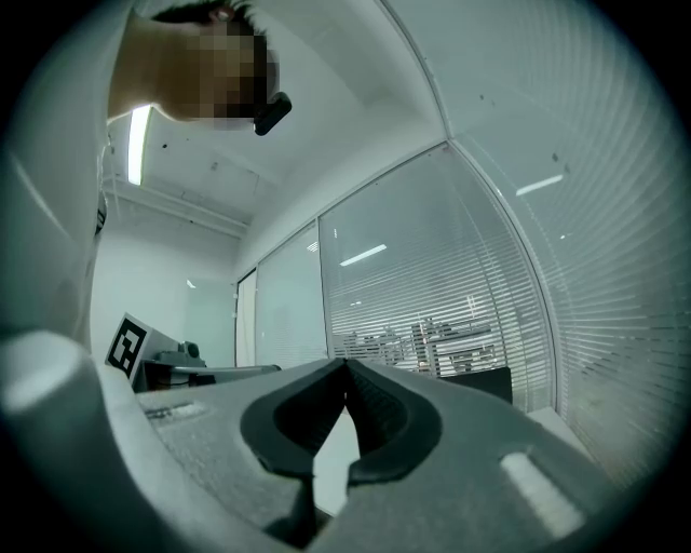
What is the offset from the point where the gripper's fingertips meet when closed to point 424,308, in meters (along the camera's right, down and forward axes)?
(0.411, 0.115, 0.673)

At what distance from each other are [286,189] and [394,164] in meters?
1.662

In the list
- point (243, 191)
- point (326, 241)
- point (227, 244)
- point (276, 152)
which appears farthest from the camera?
point (227, 244)

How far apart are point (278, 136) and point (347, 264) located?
2050 mm

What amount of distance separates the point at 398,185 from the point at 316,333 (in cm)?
123.6

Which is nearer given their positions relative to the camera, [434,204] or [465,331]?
[465,331]

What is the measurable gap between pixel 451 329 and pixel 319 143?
8.171 feet

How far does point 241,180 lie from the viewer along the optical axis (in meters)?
2.109

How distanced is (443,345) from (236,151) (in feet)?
9.996

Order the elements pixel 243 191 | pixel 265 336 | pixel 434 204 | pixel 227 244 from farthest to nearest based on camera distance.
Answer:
pixel 227 244 > pixel 243 191 > pixel 265 336 > pixel 434 204

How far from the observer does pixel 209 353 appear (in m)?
1.915

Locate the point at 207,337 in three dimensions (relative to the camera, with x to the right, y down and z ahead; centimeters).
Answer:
(-213.5, 95.7, 198.3)

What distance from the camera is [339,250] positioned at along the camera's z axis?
123.9 centimetres

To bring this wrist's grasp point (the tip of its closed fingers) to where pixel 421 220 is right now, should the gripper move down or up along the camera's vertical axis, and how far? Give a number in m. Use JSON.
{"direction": "up", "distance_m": 0.378}

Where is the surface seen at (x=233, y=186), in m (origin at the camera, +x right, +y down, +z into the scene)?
(-1.817, -1.447, 2.138)

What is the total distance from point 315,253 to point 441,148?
1.286 metres

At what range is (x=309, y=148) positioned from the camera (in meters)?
1.894

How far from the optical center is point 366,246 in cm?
109.5

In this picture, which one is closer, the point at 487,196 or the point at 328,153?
the point at 487,196

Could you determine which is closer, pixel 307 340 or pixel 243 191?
pixel 307 340

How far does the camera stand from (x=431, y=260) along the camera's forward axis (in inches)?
31.99

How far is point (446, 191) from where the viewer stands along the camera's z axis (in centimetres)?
82.4

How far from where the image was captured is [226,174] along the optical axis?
1938 mm

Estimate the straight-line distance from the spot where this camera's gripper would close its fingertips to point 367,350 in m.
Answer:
0.903

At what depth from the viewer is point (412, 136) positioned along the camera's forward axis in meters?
1.027

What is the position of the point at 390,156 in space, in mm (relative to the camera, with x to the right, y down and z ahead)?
(358, -970, 1124)

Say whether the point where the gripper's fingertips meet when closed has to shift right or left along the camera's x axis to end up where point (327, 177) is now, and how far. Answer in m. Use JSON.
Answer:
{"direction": "left", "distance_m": 0.187}
